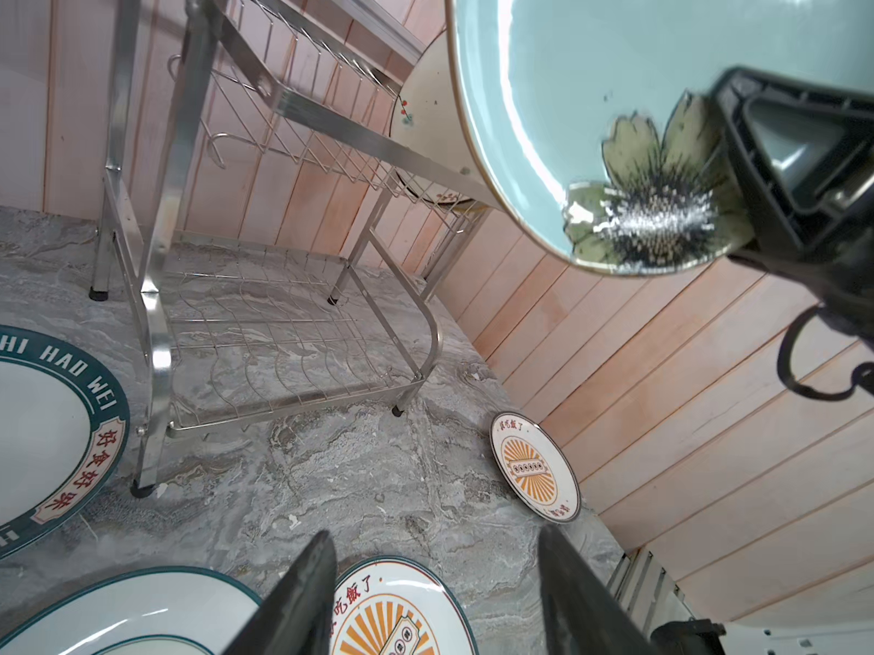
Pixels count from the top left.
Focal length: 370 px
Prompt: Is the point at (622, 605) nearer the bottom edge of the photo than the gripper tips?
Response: yes

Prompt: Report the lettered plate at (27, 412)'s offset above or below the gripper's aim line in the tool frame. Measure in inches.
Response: down: 3.9

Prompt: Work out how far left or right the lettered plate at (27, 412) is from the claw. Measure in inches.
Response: left: 13.2

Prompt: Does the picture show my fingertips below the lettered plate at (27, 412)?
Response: yes

